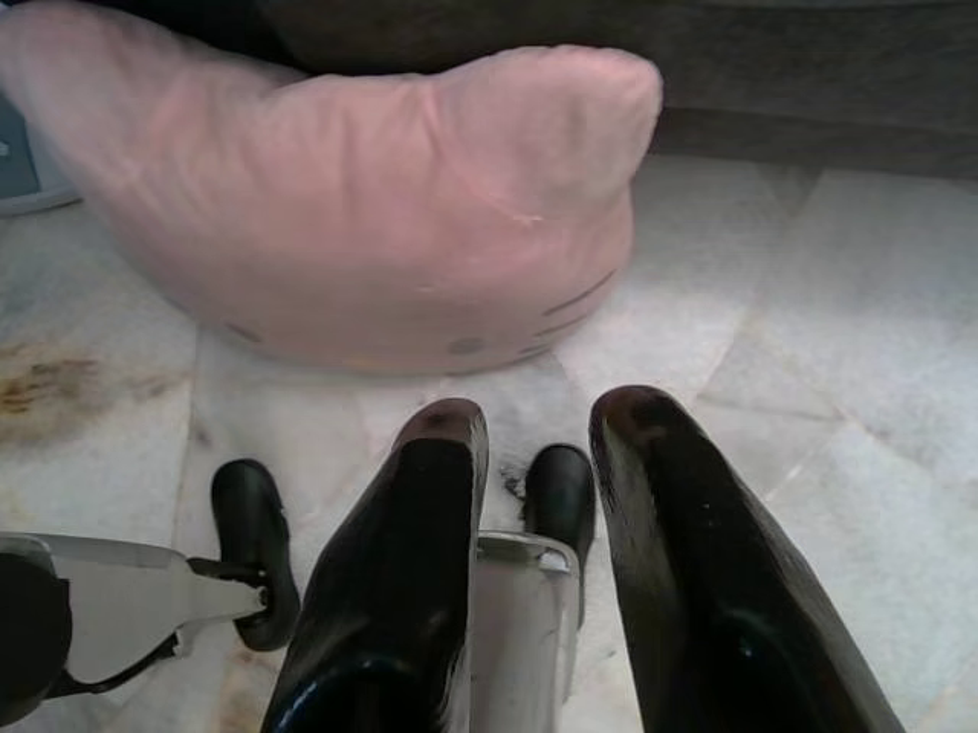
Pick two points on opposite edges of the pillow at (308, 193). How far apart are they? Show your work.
Physical size ≈ 39.6 cm
Edges: (68, 173), (631, 222)
Apparent size = √((631 − 68)² + (222 − 173)²) = 565 px
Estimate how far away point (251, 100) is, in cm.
36.6
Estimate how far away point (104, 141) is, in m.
0.377
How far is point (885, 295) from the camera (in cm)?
63.1
